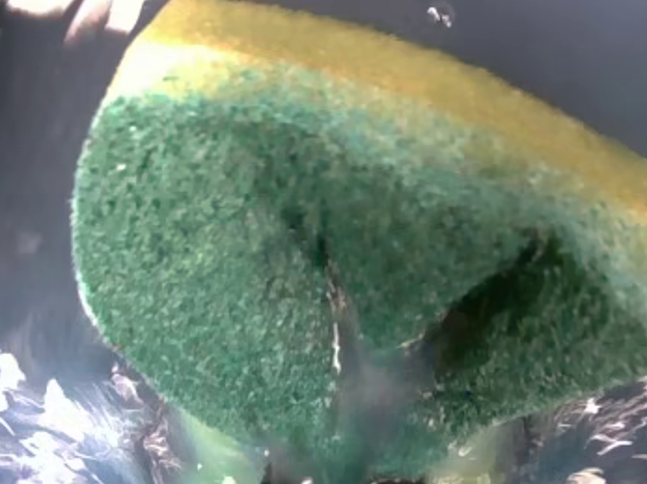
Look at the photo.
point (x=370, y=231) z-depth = 7.7 cm
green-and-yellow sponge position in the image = (x=383, y=280)
